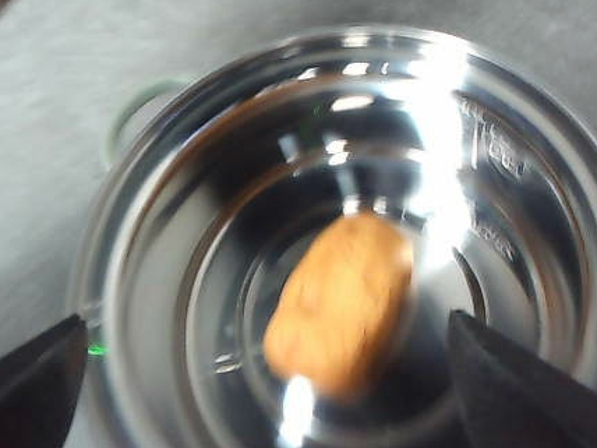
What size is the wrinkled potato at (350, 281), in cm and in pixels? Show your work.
Actual size ≈ 8.6 cm
Edge pixels: (310, 378), (378, 216)
Apparent size = √((378 - 310)² + (378 - 216)²) = 176 px
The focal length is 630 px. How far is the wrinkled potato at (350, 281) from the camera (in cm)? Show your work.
Depth = focal length · actual size / apparent size = 630 · 8.6 / 176 = 30.8 cm
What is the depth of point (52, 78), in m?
0.550
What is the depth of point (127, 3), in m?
0.569
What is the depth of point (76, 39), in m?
0.565
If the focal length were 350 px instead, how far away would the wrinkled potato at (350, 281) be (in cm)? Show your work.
Depth = focal length · actual size / apparent size = 350 · 8.6 / 176 = 17.1 cm
